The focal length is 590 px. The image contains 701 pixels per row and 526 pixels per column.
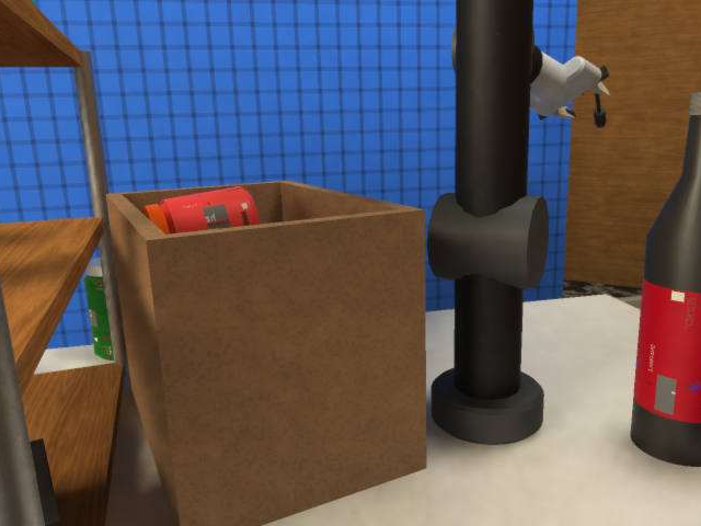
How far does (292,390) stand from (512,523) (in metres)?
0.186

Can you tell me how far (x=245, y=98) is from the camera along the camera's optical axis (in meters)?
0.927

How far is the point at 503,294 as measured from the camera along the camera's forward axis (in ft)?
1.684

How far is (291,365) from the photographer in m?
0.420

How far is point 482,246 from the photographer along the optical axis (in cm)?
49.5

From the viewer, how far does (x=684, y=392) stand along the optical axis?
0.468 m

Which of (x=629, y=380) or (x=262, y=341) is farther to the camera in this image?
(x=629, y=380)

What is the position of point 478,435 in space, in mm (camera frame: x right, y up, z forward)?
(114, -154, 523)

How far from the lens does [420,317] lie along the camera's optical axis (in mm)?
462

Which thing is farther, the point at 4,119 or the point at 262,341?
the point at 4,119

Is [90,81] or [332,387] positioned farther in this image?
[90,81]

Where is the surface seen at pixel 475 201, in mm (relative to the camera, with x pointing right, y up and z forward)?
(107, 53, 499)

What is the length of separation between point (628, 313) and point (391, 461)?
53.8 cm

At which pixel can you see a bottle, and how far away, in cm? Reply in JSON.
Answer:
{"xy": [692, 300], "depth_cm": 45.0}

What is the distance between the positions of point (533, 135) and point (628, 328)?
1.297 ft

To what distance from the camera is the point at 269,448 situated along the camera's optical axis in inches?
16.76

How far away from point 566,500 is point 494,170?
266mm

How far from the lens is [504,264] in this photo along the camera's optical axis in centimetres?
49.1
